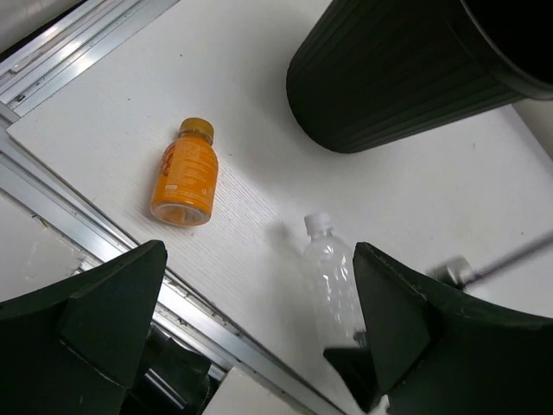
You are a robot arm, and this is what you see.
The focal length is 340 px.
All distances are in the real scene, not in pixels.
Prompt: How far is the spot at column 543, row 215 from the spot at column 219, row 330?
Response: approximately 71.3 centimetres

Prompt: I'm trying to tell which is farther from the camera, the spot at column 401, row 207 or the spot at column 328, row 94.
Response: the spot at column 401, row 207

Prompt: What's the depth to the spot at column 154, row 76?
Response: approximately 41.0 centimetres

Prompt: Straight-line distance, the spot at column 401, row 207 to the spot at column 124, row 170?
Response: approximately 40.9 centimetres

Prompt: So how far away from us is the spot at column 219, row 330 in this picture?
Response: approximately 40.6 centimetres

Prompt: Between the spot at column 148, row 200 and the spot at column 154, row 76, what's the distance?
Response: approximately 15.2 centimetres

